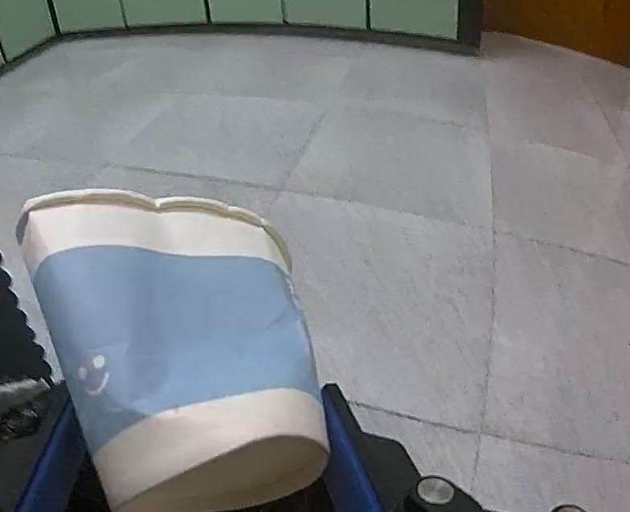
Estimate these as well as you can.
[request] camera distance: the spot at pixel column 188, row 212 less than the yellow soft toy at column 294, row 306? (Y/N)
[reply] no yellow soft toy visible
[request] What distance separates the tilted white-and-light-blue paper cup at column 176, row 345 from the camera? (Unit: cm)
[reply] approx. 8.8 centimetres
